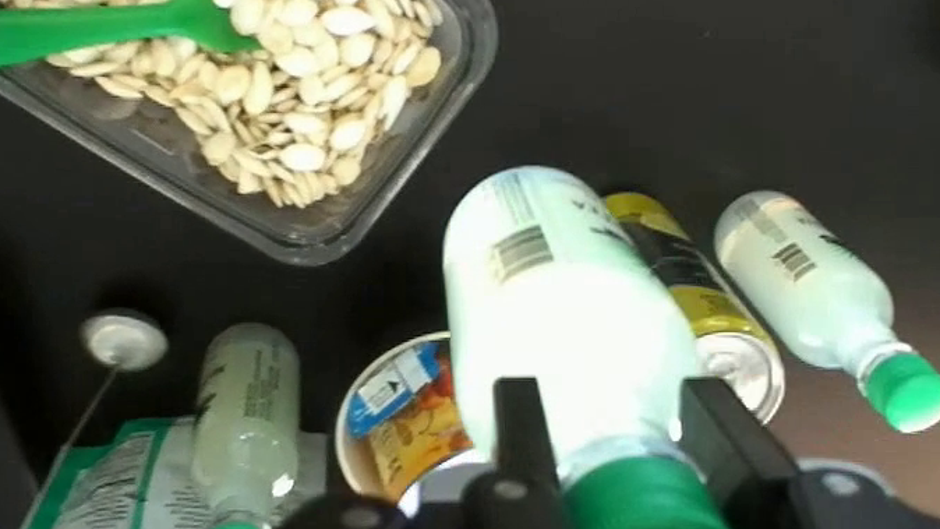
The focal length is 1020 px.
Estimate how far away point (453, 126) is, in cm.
48.1
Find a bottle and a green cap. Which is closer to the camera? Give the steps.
Bottle: at (822, 299), depth ≈ 43.1 cm
Green cap: at (642, 508), depth ≈ 13.5 cm
Comparison: 13.5 < 43.1
Closer: green cap
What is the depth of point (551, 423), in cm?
16.2
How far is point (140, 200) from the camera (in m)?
0.484
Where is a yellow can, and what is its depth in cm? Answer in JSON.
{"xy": [735, 344], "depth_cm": 40.1}
